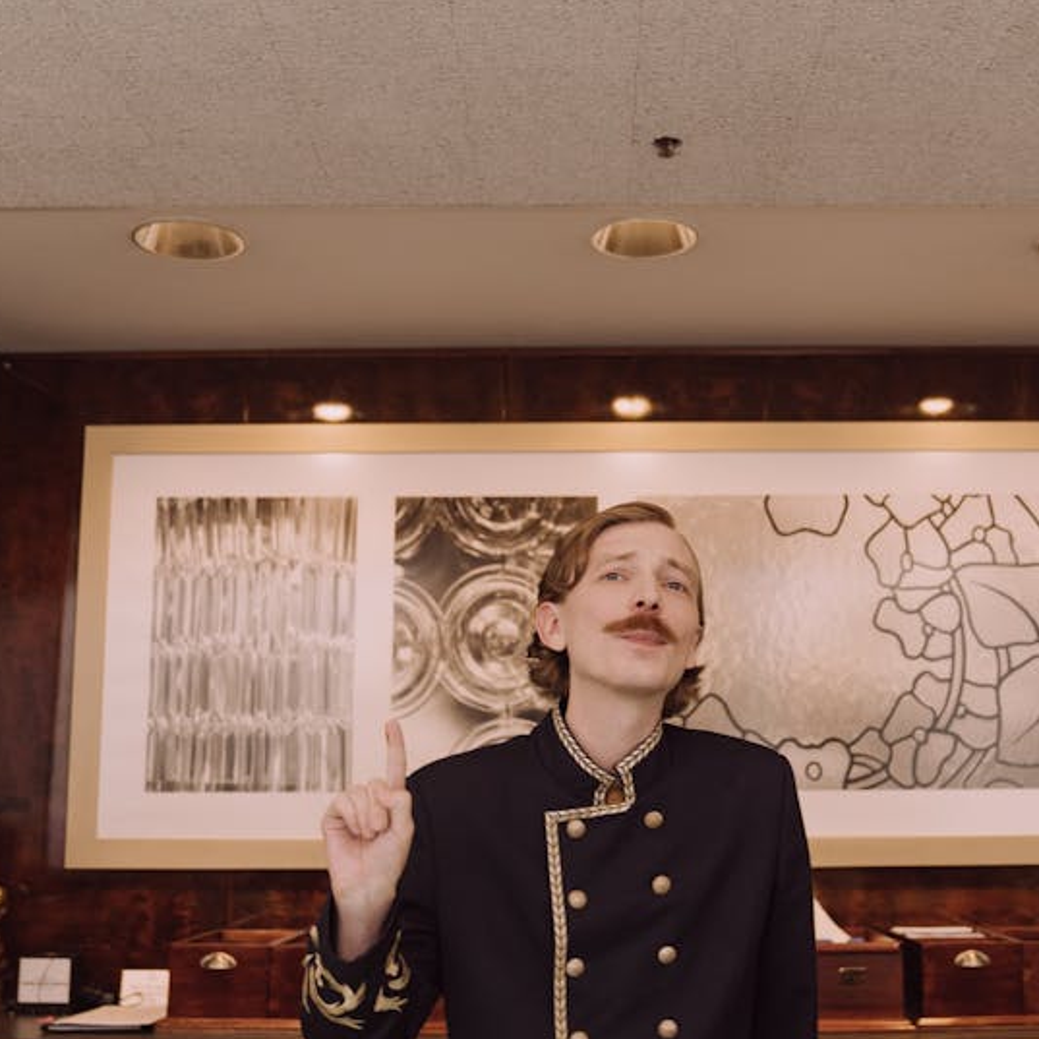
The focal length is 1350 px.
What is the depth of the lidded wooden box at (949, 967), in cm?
357.8
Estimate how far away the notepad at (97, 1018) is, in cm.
350.4
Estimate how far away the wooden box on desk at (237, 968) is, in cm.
356.2
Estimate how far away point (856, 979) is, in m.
3.520
